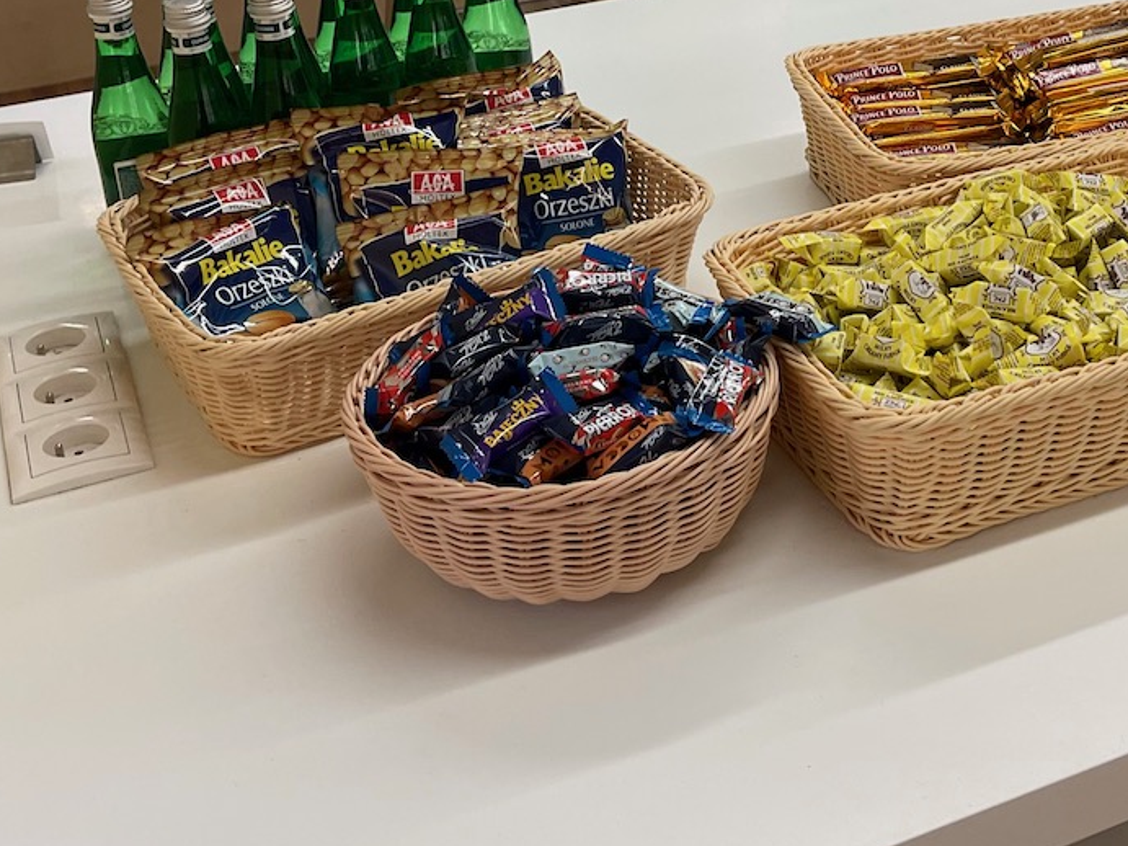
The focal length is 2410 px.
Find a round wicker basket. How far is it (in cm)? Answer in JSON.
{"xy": [565, 515], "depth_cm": 141.0}
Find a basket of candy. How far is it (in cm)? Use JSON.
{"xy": [1042, 333], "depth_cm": 155.3}
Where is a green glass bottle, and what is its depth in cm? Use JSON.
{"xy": [121, 93], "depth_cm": 188.0}
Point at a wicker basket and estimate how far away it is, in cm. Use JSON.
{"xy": [1076, 402], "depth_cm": 149.6}
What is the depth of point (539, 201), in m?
1.73
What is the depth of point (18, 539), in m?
1.57
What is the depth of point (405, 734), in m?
1.39
